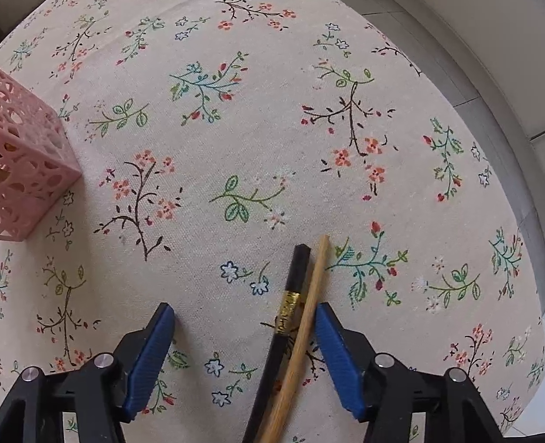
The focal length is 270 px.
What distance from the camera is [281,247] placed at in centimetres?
12.4

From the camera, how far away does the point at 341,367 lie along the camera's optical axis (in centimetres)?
8.2

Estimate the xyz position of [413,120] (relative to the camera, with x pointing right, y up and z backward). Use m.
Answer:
(0.086, 0.062, -0.139)

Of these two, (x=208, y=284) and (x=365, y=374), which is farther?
(x=208, y=284)

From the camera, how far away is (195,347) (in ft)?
0.377

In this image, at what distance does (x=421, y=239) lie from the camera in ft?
0.419

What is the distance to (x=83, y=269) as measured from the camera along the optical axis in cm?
11.8

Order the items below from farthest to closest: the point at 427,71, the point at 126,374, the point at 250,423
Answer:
the point at 427,71, the point at 250,423, the point at 126,374

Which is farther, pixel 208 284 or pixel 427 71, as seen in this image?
pixel 427 71

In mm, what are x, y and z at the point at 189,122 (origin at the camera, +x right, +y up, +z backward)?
(-43, 54, -132)

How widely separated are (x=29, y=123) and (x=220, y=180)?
11.1 cm

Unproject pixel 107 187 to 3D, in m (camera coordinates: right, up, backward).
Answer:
(-0.089, 0.020, -0.125)

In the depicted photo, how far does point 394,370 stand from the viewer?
70 millimetres

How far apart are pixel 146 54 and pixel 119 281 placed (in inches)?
5.75

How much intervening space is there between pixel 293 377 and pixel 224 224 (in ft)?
0.263

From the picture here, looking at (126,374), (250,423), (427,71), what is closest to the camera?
(126,374)

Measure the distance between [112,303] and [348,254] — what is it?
0.121 m

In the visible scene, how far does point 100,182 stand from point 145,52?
9.6 cm

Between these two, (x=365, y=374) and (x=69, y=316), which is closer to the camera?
(x=365, y=374)

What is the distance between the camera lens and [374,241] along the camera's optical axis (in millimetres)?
126

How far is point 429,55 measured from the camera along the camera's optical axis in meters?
0.487

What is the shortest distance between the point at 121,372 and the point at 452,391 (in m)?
0.105

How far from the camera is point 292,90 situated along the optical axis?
137 millimetres
